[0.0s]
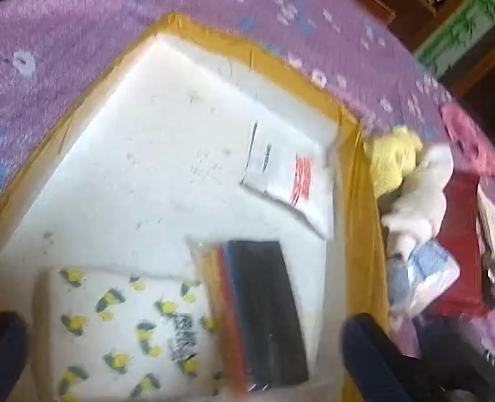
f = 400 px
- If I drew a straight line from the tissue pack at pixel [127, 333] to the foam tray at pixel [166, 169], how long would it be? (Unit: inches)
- 4.5 inches
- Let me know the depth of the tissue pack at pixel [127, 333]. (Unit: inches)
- 5.5 inches
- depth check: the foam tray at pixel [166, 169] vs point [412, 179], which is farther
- Point [412, 179]
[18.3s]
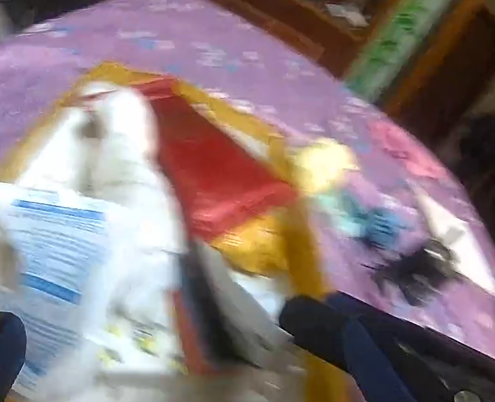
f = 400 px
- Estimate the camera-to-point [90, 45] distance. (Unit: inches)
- 14.3 inches
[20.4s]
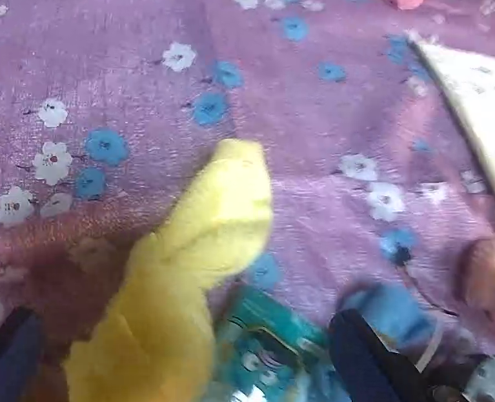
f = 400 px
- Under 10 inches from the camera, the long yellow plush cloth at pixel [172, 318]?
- Yes
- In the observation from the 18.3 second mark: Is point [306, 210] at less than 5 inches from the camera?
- No
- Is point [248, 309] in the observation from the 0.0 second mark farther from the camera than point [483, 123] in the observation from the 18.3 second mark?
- No
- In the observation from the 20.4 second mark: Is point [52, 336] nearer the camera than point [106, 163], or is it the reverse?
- Point [52, 336]
